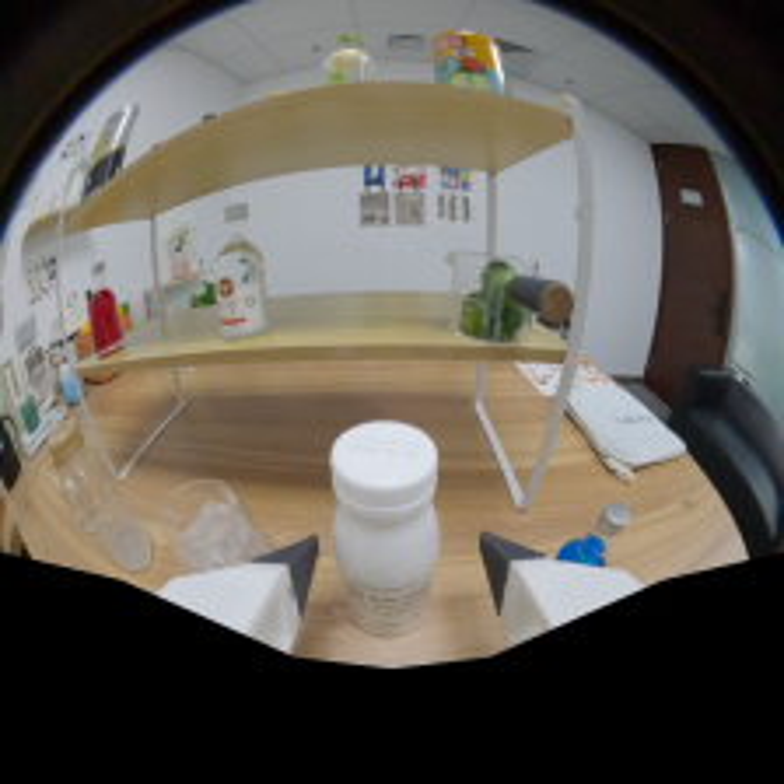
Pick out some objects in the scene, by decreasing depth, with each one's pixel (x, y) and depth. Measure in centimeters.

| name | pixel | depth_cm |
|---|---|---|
| clear plastic cup | [481, 313] | 17.6 |
| white plastic bottle | [239, 264] | 17.1 |
| clear plastic cup | [208, 526] | 16.8 |
| glass bottle with cork | [596, 547] | 14.2 |
| silver metal cap | [614, 516] | 12.5 |
| white plastic bottle | [386, 537] | 10.4 |

